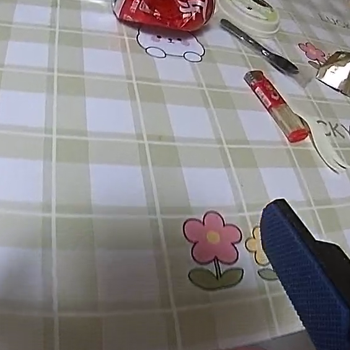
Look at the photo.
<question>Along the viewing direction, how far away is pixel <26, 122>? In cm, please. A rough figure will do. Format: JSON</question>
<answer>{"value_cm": 25}</answer>
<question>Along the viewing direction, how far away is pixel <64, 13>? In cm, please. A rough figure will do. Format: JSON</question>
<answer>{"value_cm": 34}</answer>
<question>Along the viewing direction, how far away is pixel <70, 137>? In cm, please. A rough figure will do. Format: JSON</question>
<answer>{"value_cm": 25}</answer>
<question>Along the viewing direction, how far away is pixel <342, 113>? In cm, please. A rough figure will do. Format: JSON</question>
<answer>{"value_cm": 39}</answer>
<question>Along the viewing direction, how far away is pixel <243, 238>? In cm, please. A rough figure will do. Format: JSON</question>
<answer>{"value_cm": 26}</answer>
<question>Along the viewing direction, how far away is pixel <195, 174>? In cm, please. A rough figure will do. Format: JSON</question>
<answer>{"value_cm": 27}</answer>
